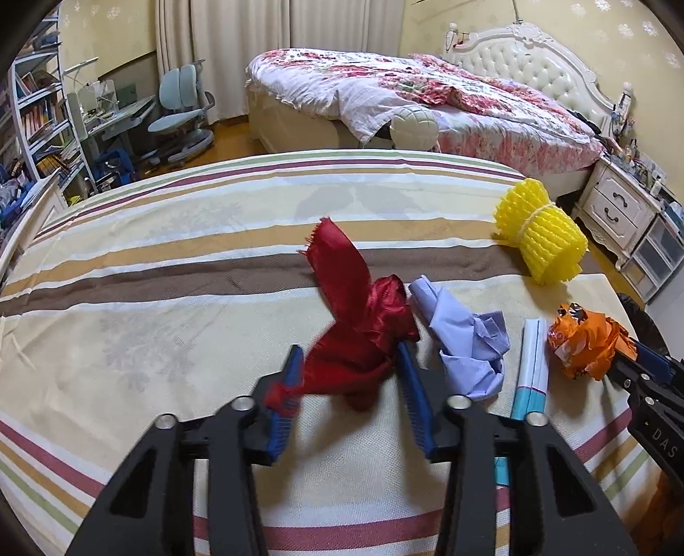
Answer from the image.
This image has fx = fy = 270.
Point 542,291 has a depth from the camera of 0.15 m.
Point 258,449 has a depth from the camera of 0.06 m.
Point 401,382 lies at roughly 0.11 m from the camera.
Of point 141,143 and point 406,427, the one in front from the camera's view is point 406,427.
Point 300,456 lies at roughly 0.09 m from the camera.
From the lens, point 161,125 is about 1.46 m away.
